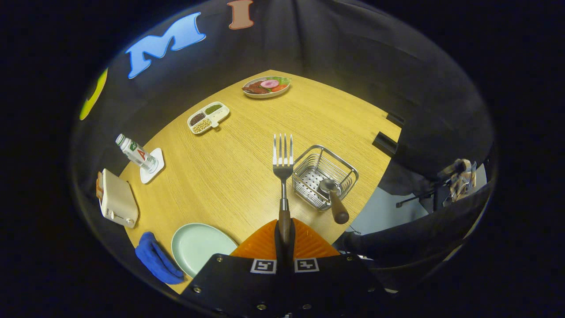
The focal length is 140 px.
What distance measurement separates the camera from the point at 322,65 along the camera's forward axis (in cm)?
67.5

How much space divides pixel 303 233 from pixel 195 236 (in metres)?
0.270

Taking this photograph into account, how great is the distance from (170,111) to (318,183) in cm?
72.1

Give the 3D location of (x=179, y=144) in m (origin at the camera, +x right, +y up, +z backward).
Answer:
(-0.381, 0.083, -0.412)

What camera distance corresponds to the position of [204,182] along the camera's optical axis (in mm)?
321

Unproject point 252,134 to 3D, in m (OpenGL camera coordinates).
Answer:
(-0.098, 0.100, -0.407)

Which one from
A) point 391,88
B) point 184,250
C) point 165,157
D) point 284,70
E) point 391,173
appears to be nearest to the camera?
point 184,250

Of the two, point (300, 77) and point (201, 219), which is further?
point (300, 77)

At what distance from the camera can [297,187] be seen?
280 mm

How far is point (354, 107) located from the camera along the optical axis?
0.468 m

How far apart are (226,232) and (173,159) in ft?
1.086

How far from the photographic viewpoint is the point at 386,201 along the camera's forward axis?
1090 millimetres

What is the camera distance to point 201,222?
0.261 m

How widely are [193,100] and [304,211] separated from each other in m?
0.740

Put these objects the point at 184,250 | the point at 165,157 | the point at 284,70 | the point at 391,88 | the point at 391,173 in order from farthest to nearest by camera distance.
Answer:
the point at 391,173, the point at 284,70, the point at 391,88, the point at 165,157, the point at 184,250

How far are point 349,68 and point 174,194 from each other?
1030 millimetres

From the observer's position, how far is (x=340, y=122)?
0.419 meters

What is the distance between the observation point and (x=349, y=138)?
0.376 metres

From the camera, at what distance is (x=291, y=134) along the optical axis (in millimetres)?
398

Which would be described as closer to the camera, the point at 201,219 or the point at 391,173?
the point at 201,219

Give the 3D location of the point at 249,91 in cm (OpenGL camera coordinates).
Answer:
(-15.5, 35.6, -52.4)

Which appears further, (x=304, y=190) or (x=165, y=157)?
(x=165, y=157)

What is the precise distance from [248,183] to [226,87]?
0.678m
